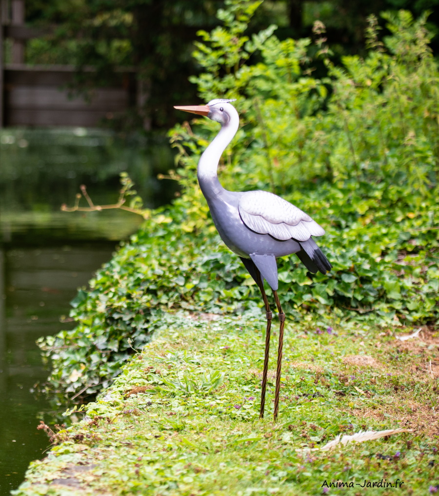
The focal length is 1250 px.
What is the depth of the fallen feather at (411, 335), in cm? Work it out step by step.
Endpoints: (395, 338), (421, 329)
Actual span ~ 19.8 cm
Span in the image = sqrt((421 - 395)**2 + (338 - 329)**2) = 28 px
Depth = focal length * actual span / span in the image = 1250 * 19.8 / 28 = 883.9 cm
